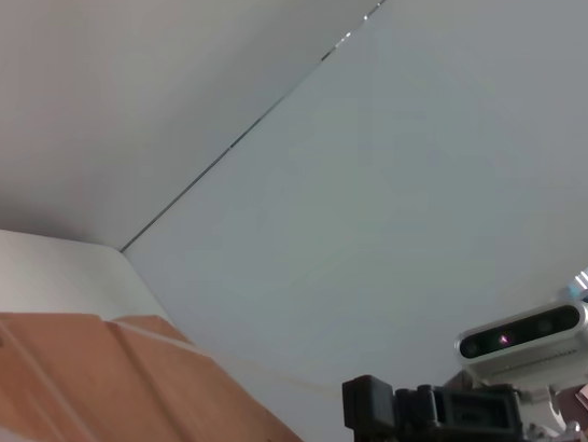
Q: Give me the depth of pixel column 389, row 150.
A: Roughly 78.0 centimeters
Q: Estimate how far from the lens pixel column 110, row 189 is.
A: Roughly 79.7 centimeters
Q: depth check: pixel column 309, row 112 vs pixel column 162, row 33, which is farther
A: Pixel column 309, row 112
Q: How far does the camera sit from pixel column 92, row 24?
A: Roughly 61.1 centimeters
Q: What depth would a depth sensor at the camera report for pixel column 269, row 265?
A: Roughly 81.7 centimeters
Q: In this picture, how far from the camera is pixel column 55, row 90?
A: Roughly 64.4 centimeters
